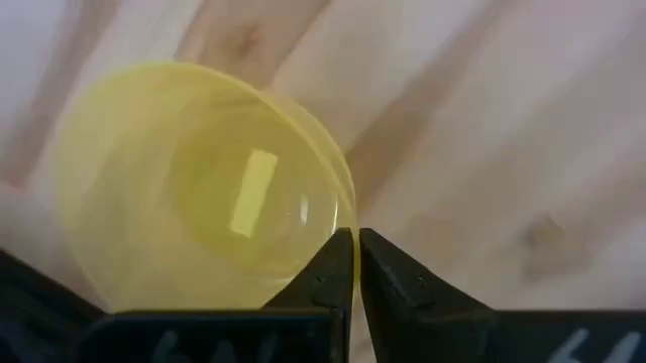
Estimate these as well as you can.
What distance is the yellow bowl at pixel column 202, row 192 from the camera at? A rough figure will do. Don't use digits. one hundred fifty-four millimetres
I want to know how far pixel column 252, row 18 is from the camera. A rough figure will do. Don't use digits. one hundred thirty-nine millimetres
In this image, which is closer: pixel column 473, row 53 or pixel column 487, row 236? pixel column 473, row 53
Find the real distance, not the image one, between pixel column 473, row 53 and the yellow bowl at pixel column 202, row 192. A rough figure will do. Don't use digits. one hundred thirty-six millimetres
